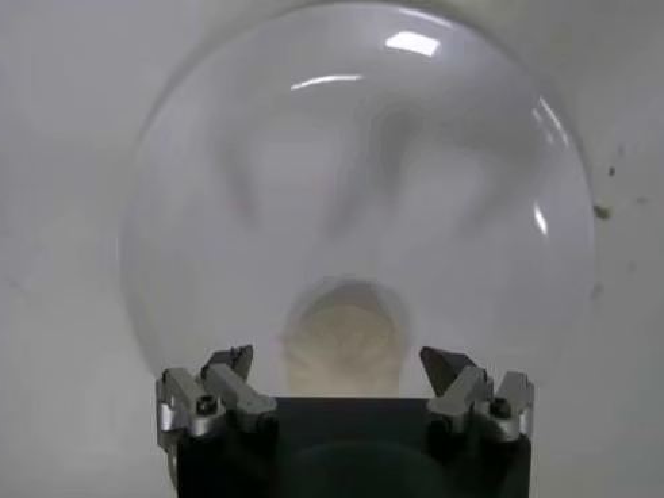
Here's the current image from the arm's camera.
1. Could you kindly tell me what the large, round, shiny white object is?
A plate or shallow dish
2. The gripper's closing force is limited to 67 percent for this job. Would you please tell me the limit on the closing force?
67 percent
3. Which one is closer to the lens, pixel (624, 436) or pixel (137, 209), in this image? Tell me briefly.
Pixel (137, 209) is closest.
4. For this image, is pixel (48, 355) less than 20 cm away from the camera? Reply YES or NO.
NO.
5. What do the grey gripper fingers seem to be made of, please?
Metal
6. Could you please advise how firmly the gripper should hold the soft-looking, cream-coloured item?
Gently, without squeezing hard
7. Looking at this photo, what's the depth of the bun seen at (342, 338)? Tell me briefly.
That's 31.4 cm.
